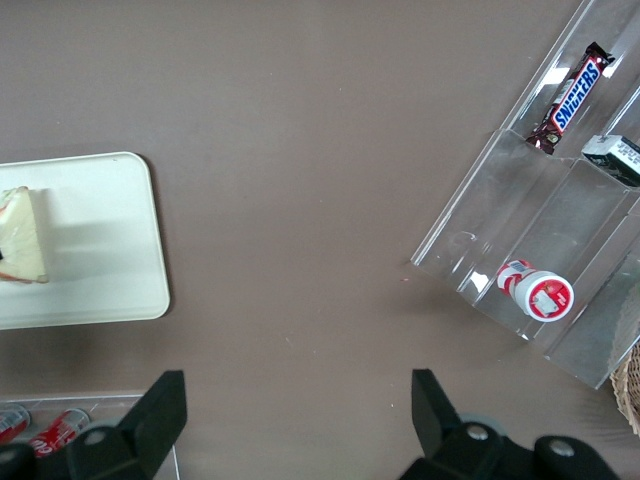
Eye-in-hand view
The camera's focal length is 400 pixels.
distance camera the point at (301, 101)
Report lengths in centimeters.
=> 56.6cm
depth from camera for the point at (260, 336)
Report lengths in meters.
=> 0.633m
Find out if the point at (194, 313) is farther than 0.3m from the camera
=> yes
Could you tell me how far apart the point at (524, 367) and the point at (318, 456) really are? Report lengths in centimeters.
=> 36.0cm
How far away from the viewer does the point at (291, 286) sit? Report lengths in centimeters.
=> 61.5cm
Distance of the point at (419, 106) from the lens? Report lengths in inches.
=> 22.0in
